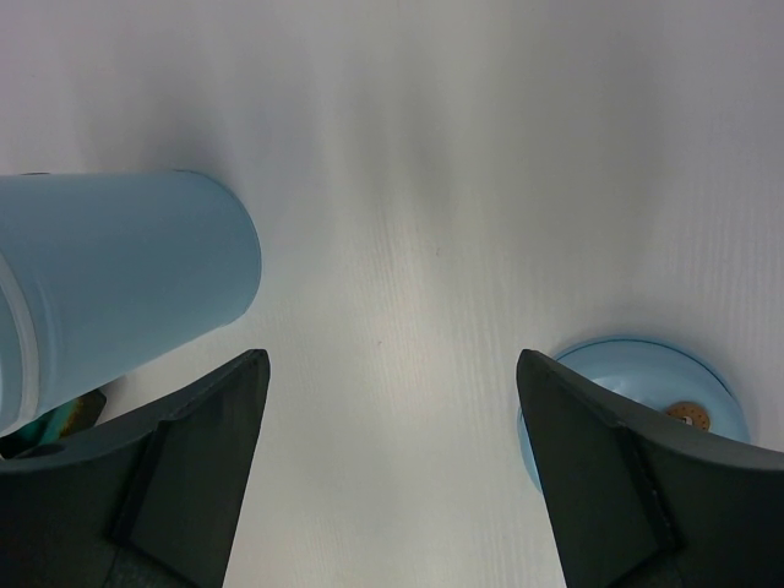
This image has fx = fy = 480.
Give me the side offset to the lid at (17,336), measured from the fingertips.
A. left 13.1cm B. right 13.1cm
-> A
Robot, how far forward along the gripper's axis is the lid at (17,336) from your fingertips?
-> 1.6cm
